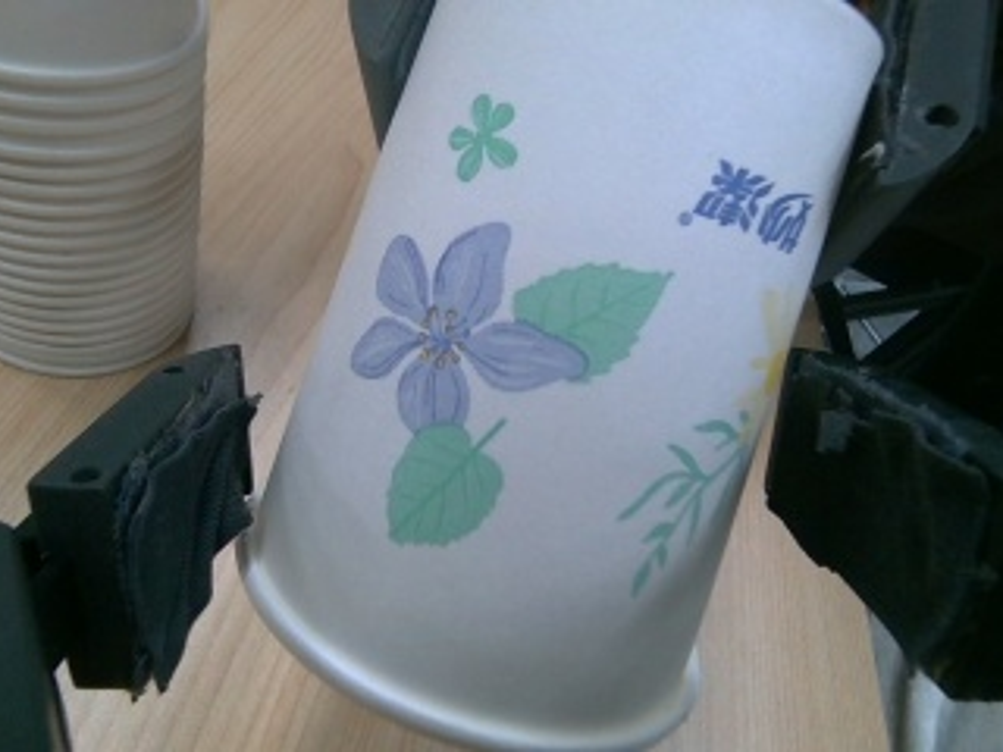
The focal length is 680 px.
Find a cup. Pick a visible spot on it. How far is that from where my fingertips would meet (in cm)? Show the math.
Where the fingertips would meet: pixel (499, 421), depth ≈ 11.4 cm
Cup: pixel (546, 390), depth ≈ 7.8 cm
Ahead = object depth - fingertip depth = 7.8 - 11.4 = -3.6 cm
Right of the fingertips ≈ 0.2 cm
Down from the fingertips ≈ -0.6 cm
Total distance = sqrt(ahead^2 + right^2 + down^2) = sqrt((-3.6)^2 + 0.2^2 + (-0.6)^2) = 3.7 cm
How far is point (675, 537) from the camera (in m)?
0.082
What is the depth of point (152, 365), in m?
0.220
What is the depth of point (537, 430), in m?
0.078
